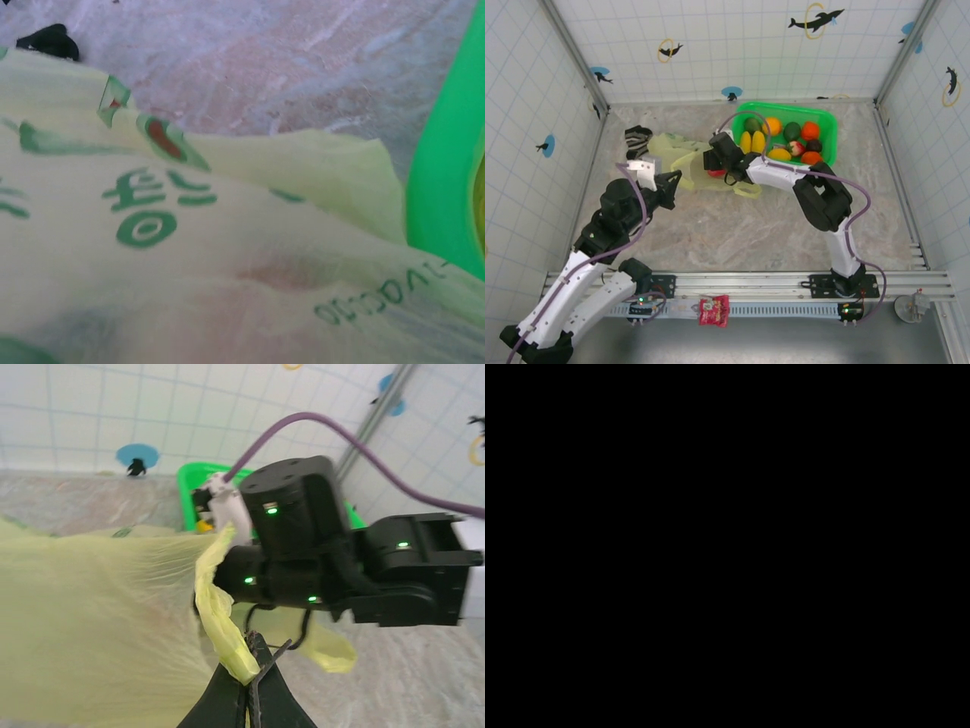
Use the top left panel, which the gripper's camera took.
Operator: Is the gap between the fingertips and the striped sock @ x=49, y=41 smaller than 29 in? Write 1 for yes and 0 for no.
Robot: 1
